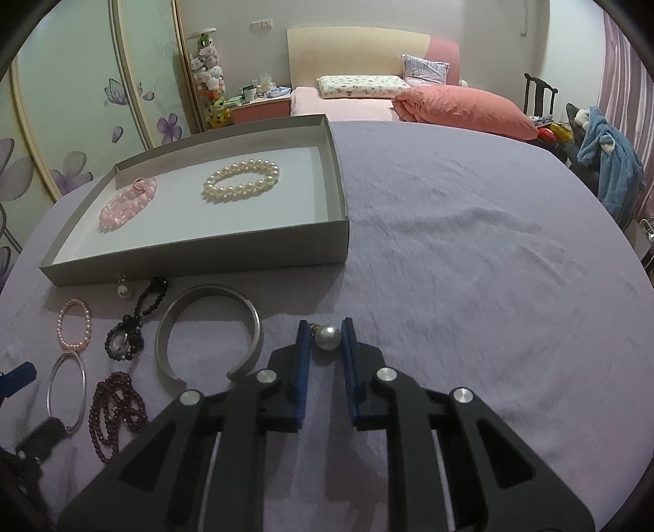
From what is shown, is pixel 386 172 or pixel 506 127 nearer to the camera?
pixel 386 172

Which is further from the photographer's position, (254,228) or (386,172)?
(386,172)

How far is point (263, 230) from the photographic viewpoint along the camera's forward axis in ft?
0.43

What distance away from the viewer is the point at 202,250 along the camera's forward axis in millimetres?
137

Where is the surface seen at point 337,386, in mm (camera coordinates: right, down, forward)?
(6, 57, 112)

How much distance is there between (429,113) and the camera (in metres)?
0.87

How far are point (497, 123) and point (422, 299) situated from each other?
122.7cm

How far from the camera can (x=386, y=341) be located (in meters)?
0.12

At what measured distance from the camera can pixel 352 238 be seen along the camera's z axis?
17.4cm

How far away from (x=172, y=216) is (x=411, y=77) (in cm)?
213.9

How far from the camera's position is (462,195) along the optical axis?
206 millimetres

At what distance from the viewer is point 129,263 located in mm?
139

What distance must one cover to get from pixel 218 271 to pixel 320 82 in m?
1.91

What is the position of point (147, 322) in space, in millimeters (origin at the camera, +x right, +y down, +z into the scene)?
(-120, 37, 136)

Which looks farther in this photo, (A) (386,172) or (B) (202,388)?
(A) (386,172)

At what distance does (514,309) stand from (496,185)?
164 millimetres

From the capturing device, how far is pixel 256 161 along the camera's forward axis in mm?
241

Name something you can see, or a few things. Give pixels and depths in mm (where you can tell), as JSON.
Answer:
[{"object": "silver cuff", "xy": [209, 330], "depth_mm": 133}, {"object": "pink bead bracelet", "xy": [129, 203]}, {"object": "floral wardrobe", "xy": [61, 123]}, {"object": "purple cloth table", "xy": [470, 246], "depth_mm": 165}, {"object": "grey tray", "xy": [196, 250], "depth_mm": 136}, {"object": "white pearl bracelet", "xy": [242, 181]}]
